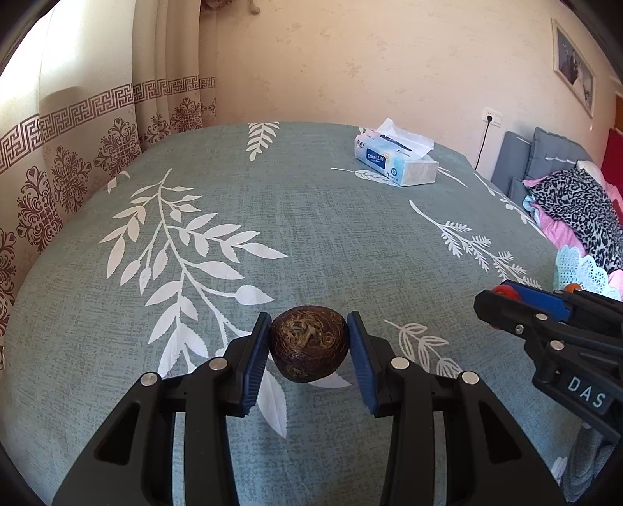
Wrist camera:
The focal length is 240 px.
camera to the dark brown fruit @ (x=308, y=343) distance pls
Answer in centimeters. No need to be exact.
10 cm
Between the tissue pack @ (x=395, y=162) and the point at (x=322, y=225), what's closest to the camera?
the point at (x=322, y=225)
the camera and the tablecloth @ (x=312, y=218) less than 10 cm apart?
nope
